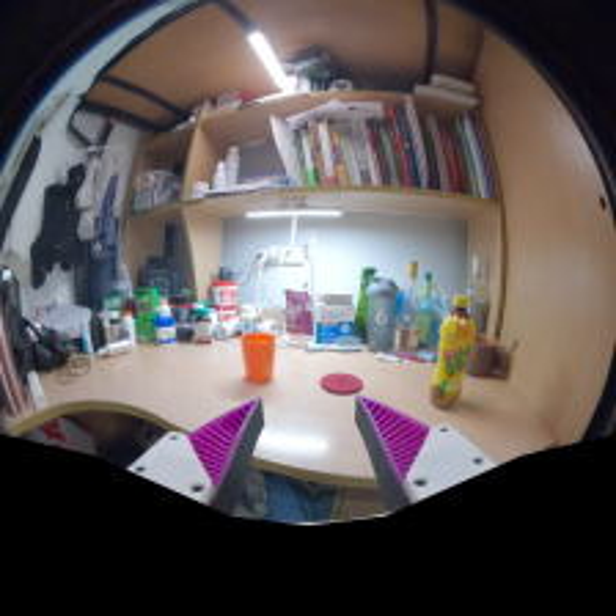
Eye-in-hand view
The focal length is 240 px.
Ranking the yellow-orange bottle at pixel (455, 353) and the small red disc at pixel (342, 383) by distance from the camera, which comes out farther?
the small red disc

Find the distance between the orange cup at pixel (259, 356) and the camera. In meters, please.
0.481 m

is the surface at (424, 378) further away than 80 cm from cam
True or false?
false

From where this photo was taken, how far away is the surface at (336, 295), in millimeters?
761 mm

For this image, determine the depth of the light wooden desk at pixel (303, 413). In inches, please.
15.1 in

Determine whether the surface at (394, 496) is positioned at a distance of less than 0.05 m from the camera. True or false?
false

